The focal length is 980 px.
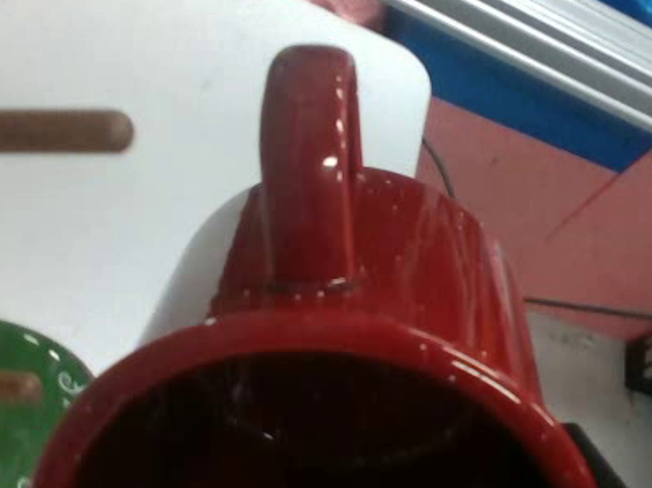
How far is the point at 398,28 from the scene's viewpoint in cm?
101.3

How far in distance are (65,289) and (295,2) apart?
273mm

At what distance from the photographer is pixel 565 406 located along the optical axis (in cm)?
134.7

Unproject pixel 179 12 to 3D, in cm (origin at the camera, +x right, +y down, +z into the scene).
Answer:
(-9.3, -14.8, 64.5)

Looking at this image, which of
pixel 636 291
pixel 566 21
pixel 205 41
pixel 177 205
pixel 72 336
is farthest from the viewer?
pixel 636 291

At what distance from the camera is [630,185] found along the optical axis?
1.14 m

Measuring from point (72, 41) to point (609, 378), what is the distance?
1027mm

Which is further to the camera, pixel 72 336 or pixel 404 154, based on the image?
pixel 404 154

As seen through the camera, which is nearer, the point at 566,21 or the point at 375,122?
the point at 375,122

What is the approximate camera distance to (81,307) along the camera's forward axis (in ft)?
1.73

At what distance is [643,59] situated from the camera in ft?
3.04

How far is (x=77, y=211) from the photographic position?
0.55m

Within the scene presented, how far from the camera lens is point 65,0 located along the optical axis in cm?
61.7

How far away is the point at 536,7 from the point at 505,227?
0.40 metres

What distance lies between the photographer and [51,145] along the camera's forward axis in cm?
20.3

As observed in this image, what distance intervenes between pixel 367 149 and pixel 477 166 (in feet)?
1.70

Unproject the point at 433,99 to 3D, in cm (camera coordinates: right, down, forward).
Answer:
(11.6, -15.6, 106.2)

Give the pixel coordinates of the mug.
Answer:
[347,398]
